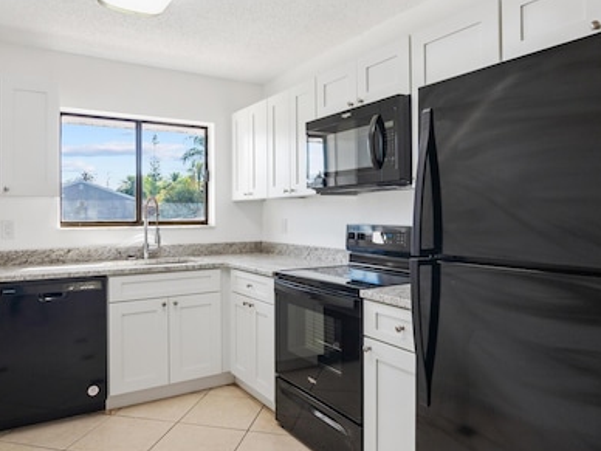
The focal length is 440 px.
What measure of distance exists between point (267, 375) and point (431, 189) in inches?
75.5

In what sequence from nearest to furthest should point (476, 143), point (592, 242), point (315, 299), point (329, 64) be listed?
point (592, 242)
point (476, 143)
point (315, 299)
point (329, 64)

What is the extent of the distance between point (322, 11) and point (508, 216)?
1.98 m

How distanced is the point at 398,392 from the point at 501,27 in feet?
5.15

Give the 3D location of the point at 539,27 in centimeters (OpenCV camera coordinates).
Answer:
(90, -75, 170)

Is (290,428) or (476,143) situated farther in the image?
(290,428)

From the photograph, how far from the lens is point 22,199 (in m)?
3.00

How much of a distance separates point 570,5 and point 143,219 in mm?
3044

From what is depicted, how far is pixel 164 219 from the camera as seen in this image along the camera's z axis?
146 inches

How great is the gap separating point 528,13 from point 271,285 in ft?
6.29

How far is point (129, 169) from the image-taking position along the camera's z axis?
3548mm

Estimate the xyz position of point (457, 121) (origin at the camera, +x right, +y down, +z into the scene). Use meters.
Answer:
(0.47, -0.32, 1.35)

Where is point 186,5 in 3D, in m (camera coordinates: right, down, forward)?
(-0.67, -1.29, 2.50)

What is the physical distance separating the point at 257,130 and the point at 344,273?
4.85ft

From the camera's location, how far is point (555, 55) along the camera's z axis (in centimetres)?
112

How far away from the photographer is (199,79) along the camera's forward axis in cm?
379

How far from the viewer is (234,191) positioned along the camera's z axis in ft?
12.7

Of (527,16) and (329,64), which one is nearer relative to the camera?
(527,16)

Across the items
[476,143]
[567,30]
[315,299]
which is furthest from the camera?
[315,299]

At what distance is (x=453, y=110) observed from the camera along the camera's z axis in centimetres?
137

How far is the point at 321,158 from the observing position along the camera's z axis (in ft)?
8.96

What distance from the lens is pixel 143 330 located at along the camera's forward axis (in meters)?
2.95

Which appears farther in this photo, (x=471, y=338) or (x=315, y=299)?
(x=315, y=299)
